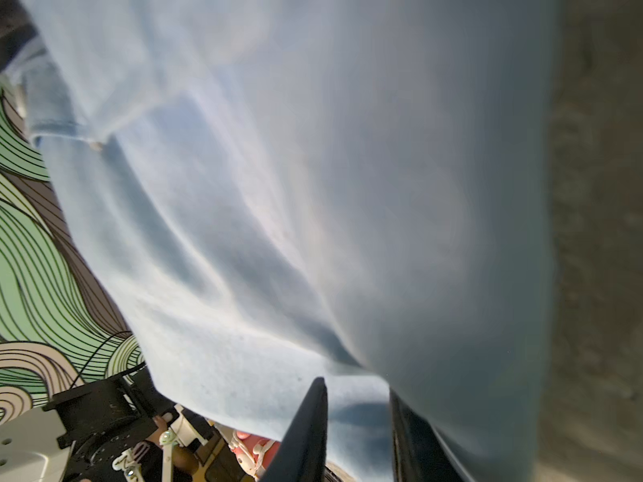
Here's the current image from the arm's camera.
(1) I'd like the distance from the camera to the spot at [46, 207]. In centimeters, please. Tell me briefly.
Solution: In camera coordinates, the spot at [46, 207] has a depth of 55.1 cm.
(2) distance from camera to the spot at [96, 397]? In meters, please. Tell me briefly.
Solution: Seen from the camera, the spot at [96, 397] lies at a depth of 0.376 m.
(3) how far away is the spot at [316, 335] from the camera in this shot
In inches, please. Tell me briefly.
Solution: Seen from the camera, the spot at [316, 335] lies at a depth of 3.7 in.
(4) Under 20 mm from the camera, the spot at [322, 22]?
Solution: no
